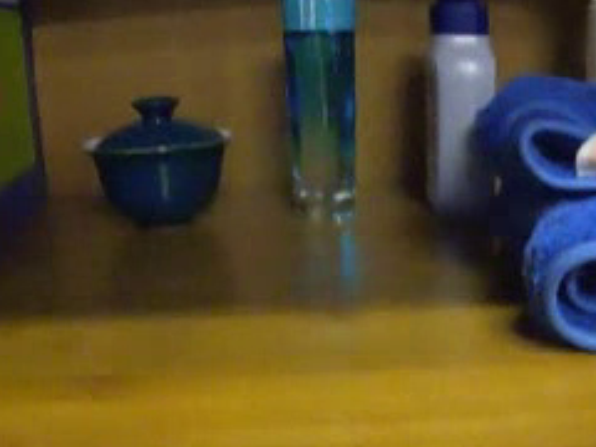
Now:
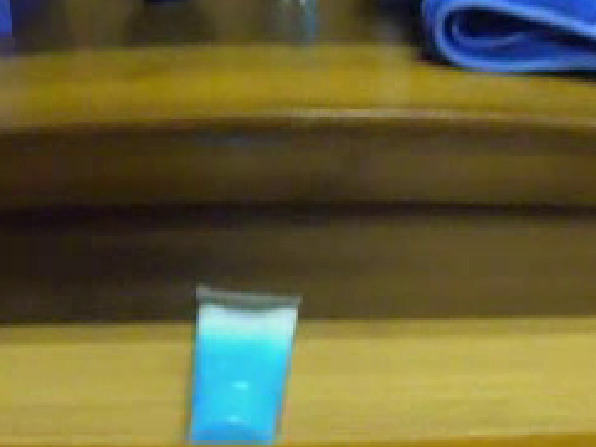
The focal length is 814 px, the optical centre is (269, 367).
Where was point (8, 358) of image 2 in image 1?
out of view
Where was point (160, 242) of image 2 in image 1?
out of view
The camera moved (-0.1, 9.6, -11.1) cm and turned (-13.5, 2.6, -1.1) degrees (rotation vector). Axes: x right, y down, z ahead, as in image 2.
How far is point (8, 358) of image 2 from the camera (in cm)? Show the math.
Match in image 1: out of view, so can't triangulate
Depth ≈ 36.9 cm
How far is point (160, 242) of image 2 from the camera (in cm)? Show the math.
Match in image 1: out of view, so can't triangulate
Depth ≈ 45.2 cm
